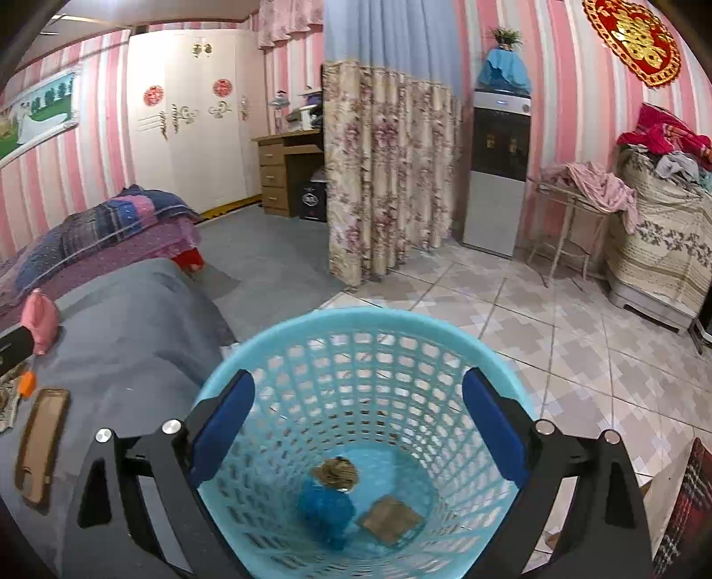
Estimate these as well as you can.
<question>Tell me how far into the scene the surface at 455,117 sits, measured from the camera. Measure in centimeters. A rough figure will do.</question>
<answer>around 130 cm</answer>
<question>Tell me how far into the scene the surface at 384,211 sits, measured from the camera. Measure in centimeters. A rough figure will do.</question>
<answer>around 113 cm</answer>
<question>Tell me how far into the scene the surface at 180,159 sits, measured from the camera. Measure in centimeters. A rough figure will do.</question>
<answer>around 198 cm</answer>
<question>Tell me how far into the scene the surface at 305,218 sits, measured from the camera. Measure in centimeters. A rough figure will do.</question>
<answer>around 220 cm</answer>
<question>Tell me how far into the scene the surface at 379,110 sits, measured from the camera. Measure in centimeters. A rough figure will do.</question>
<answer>around 88 cm</answer>
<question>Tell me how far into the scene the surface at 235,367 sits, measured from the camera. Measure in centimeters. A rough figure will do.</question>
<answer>around 21 cm</answer>
